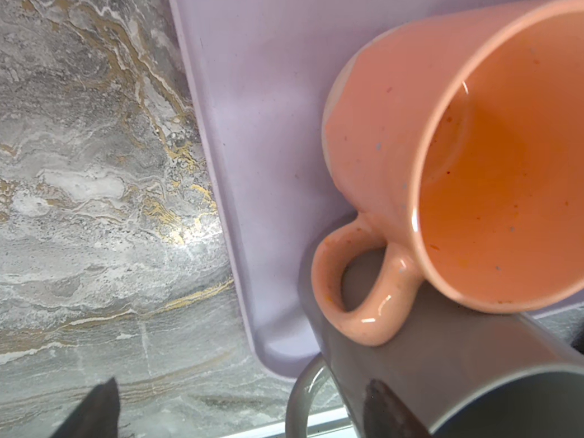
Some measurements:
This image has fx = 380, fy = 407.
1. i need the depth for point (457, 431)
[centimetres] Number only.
17.7
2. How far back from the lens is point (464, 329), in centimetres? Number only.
13.4
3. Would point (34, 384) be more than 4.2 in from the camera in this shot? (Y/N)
Y.
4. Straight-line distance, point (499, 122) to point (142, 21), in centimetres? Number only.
16.9
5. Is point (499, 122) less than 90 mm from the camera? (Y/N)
N.
